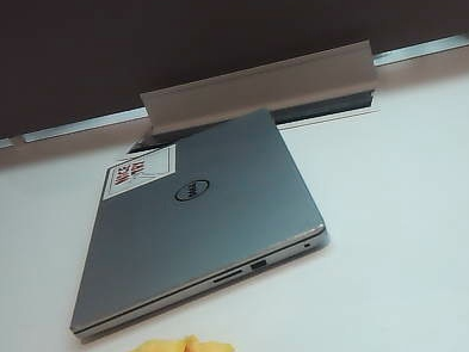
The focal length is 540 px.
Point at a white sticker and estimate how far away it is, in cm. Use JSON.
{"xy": [154, 165], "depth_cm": 68.5}
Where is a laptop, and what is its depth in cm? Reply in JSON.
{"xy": [215, 207], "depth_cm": 54.4}
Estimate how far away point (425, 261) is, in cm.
41.6
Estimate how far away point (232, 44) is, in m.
0.788
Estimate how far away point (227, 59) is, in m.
0.806
